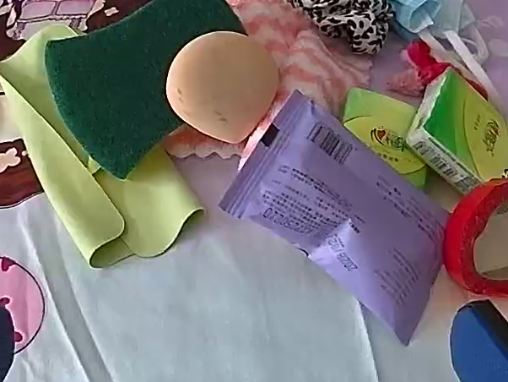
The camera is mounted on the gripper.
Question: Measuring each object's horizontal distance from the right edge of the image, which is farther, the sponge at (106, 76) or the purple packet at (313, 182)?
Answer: the sponge

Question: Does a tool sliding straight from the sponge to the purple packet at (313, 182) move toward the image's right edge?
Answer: yes

